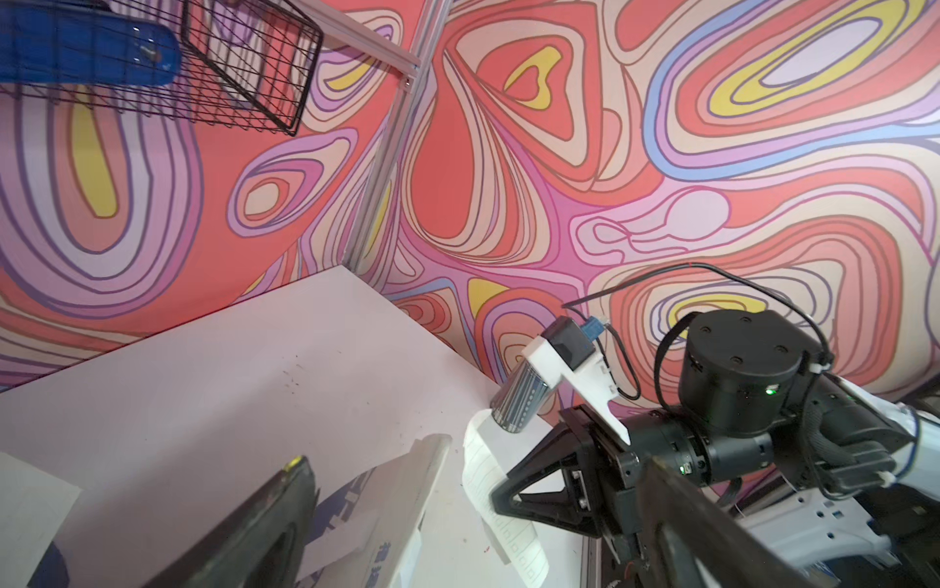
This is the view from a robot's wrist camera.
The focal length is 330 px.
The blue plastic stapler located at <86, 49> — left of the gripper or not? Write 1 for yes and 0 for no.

1

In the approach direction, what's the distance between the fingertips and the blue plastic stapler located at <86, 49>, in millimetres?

Roughly 164 mm.

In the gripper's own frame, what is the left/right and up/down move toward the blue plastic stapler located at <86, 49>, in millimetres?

Left 221 mm; up 118 mm.

